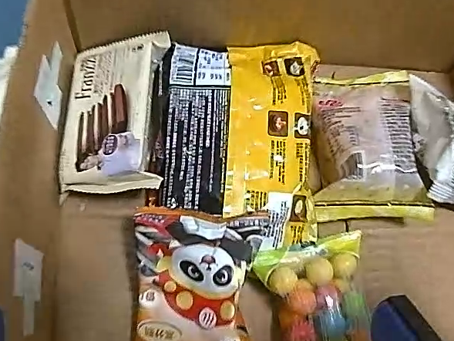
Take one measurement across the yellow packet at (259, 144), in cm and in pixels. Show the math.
True span ≈ 5.2 cm
Opposite edges: (228, 144), (310, 145)
Span in pixels = sqrt((310 - 228)^2 + (145 - 144)^2) = 82 px
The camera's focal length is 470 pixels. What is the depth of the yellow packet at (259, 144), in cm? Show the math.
Distance = focal length * true span / span in pixels = 470 * 5.2 / 82 = 29.8 cm
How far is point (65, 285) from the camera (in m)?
0.285
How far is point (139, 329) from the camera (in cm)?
26.7
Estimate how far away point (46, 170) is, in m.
0.278
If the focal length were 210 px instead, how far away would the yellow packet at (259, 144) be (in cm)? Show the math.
Distance = focal length * true span / span in pixels = 210 * 5.2 / 82 = 13.3 cm
